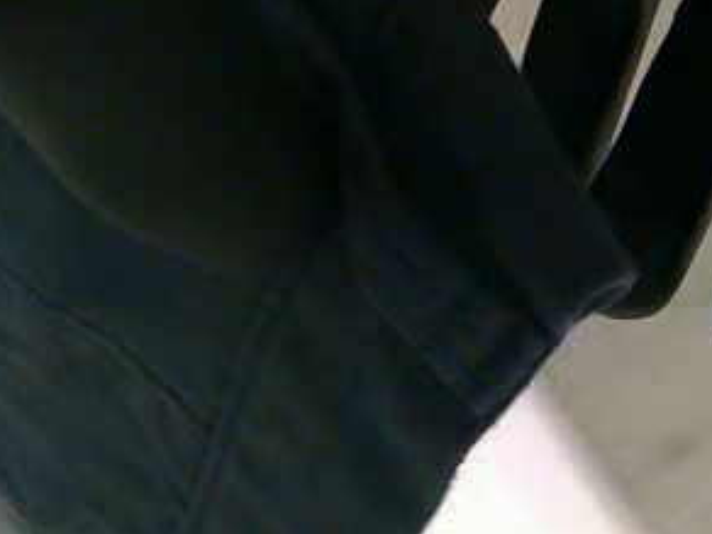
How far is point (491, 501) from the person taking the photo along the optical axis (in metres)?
0.628

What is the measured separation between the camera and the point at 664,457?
28.37 inches

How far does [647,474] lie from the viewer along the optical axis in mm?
729

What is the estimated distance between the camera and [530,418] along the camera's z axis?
2.408 feet

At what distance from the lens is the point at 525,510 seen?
0.648 m

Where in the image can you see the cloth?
[203,371]

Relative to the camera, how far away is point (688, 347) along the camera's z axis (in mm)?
709
